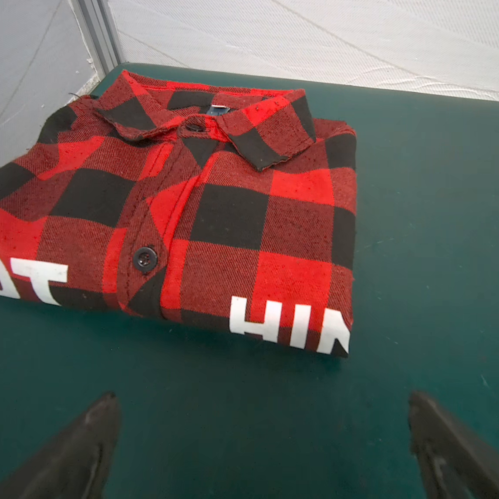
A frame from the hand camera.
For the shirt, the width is 22.0 centimeters.
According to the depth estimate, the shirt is 16.0 centimeters from the camera.
